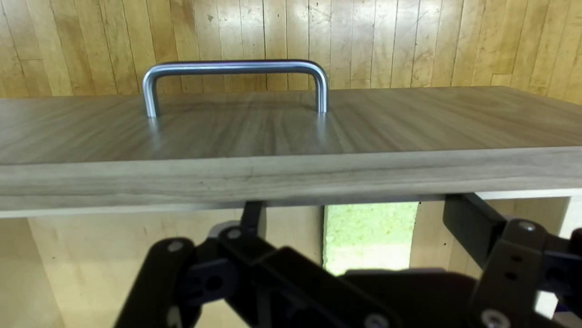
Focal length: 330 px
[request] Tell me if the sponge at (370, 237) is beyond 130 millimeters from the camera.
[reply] yes
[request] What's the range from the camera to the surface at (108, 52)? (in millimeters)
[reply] 865 millimeters
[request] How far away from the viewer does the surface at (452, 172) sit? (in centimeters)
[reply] 14.3 centimeters
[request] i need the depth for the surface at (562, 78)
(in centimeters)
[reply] 95.7 centimeters
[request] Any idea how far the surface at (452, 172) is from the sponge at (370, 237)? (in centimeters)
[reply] 12.3 centimeters
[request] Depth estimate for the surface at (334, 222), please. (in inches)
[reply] 9.8 inches
